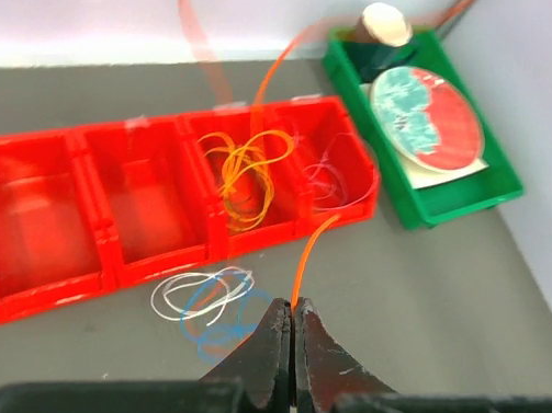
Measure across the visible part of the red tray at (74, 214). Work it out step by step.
Real size: about 18.3 cm
Edges: (148, 118), (182, 269)
Size in the image = sqrt((182 - 148)^2 + (269 - 118)^2) = 155 px
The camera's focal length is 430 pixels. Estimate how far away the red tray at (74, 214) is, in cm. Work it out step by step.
Depth = focal length * real size / size in the image = 430 * 18.3 / 155 = 50.8 cm
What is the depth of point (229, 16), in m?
0.65
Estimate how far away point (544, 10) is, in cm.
69.3
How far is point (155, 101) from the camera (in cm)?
61.2
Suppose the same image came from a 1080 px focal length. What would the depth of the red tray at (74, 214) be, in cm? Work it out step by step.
Depth = focal length * real size / size in the image = 1080 * 18.3 / 155 = 127.5 cm
